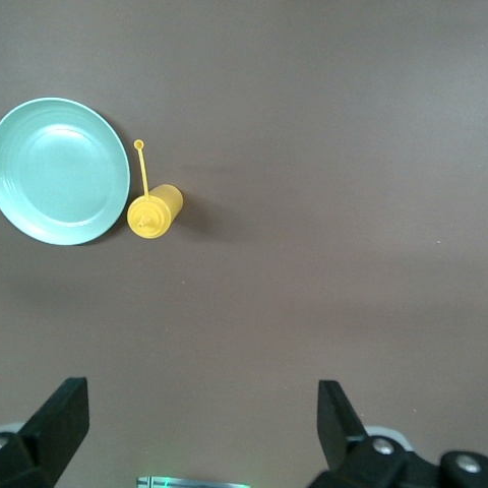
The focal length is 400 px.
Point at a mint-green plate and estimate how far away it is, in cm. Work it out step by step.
Pixel: (57, 160)
Edge pixels: (4, 117), (111, 224)
Size in pixels = sqrt((111 - 4)^2 + (224 - 117)^2) = 151 px
Actual size: about 19.8 cm
Distance = focal length * actual size / size in pixels = 400 * 19.8 / 151 = 52.5 cm
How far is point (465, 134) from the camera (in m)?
0.538
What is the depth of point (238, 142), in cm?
54.5
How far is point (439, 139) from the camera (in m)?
0.540
